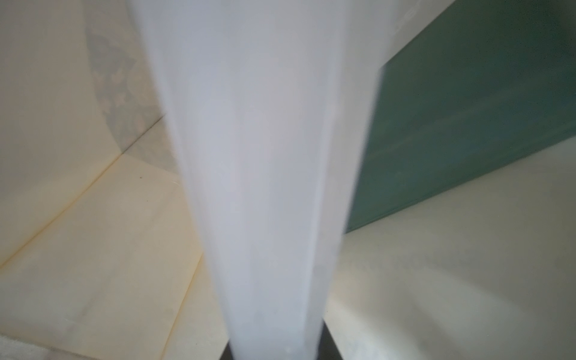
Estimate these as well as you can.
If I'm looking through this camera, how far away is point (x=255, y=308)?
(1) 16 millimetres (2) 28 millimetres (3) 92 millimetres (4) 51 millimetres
3
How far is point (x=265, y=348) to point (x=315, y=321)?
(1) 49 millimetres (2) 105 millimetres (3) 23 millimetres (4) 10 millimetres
3
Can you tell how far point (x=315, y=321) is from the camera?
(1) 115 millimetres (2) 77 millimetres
2
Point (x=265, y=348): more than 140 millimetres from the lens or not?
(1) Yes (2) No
2
